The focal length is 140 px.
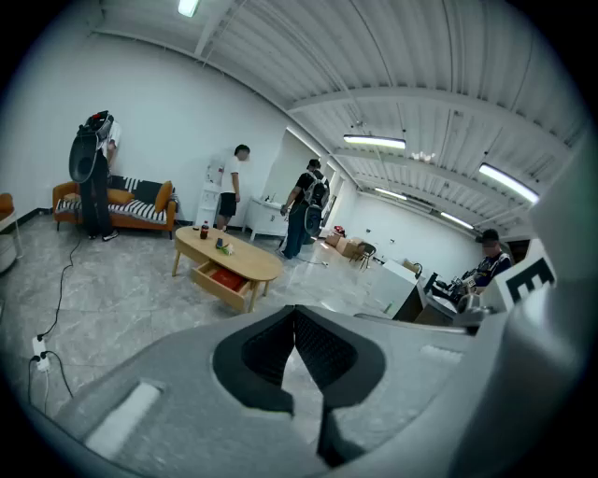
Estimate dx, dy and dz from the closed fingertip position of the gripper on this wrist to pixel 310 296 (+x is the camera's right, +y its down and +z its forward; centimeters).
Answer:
(17.0, 69.5, 160.9)

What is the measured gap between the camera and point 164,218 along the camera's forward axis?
1.372 metres

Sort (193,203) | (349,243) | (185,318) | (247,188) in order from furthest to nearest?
1. (349,243)
2. (247,188)
3. (193,203)
4. (185,318)

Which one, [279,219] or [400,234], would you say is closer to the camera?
[279,219]

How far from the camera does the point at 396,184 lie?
4073 millimetres

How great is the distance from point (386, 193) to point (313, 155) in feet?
10.632

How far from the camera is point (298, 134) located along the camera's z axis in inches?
117.85

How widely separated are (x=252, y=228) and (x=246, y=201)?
0.622m

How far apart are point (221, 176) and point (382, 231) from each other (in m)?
5.574

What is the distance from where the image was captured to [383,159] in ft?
9.341

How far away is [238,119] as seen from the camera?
77.69 inches

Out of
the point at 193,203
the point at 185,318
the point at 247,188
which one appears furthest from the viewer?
the point at 247,188

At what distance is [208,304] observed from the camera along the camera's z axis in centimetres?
101.4

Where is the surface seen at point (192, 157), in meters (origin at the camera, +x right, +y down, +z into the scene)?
(-1.657, -1.292, 1.780)

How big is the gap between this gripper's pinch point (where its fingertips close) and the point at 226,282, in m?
0.892

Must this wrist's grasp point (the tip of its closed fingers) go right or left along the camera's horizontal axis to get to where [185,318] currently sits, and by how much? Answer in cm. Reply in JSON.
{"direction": "left", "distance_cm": 82.1}

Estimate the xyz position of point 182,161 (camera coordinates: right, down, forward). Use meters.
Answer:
(-1.783, -1.192, 1.700)

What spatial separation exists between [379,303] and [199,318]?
2.532m

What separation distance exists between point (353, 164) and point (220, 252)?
16.170ft

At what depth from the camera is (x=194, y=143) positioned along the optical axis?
5.571 ft

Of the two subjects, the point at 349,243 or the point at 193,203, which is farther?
the point at 349,243

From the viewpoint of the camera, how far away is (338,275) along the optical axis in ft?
8.748

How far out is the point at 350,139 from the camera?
235.3 centimetres

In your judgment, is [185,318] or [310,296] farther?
[310,296]

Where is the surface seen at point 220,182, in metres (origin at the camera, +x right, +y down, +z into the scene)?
(-1.250, -0.907, 2.060)

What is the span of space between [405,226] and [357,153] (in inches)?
129.76

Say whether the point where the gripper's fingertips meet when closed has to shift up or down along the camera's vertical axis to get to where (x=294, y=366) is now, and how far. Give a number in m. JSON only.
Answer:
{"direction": "down", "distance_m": 0.864}
